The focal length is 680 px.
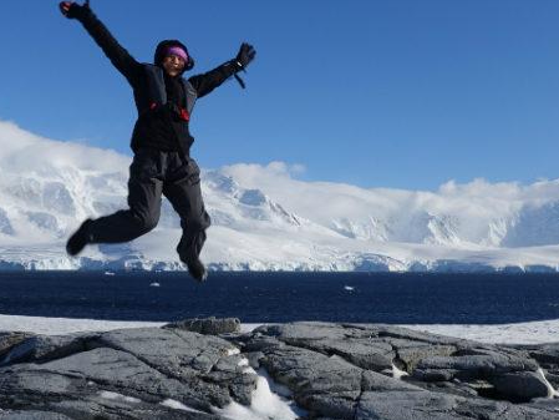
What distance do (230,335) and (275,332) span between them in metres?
0.88

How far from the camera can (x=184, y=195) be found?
6430 millimetres

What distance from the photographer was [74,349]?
1108 centimetres

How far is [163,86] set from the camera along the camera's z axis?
19.5 feet

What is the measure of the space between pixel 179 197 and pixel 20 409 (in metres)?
3.84

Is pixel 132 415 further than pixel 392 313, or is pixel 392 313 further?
pixel 392 313

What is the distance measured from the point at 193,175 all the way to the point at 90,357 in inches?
194

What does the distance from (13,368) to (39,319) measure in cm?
1450

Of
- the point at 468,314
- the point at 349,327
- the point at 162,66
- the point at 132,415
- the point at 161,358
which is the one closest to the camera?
the point at 162,66

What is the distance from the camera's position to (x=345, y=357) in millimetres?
11580

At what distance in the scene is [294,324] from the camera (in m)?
13.5

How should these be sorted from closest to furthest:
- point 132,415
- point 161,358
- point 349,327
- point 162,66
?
point 162,66 < point 132,415 < point 161,358 < point 349,327

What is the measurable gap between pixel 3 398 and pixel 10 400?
0.37 feet

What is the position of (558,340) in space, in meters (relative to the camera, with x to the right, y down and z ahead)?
(8.17, 3.85, 19.45)

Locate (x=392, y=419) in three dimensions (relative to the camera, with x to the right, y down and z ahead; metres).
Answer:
(1.46, 2.65, 8.80)

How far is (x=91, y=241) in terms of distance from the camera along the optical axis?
6.17 m

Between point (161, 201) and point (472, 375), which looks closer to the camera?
point (161, 201)

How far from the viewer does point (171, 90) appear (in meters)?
6.11

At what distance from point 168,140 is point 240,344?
659cm

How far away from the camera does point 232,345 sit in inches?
452

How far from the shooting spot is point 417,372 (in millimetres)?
11620

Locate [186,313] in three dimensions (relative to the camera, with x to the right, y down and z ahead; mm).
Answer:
(-9526, 10731, 74915)

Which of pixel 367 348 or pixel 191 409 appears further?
pixel 367 348
